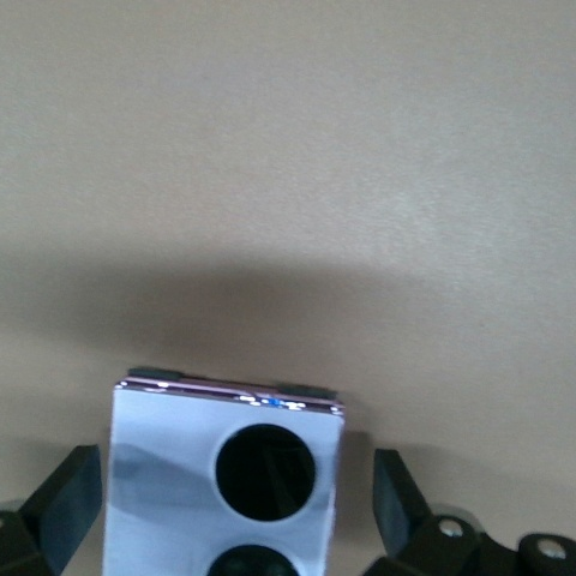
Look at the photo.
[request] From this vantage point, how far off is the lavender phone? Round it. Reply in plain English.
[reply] It's about 0.15 m away.
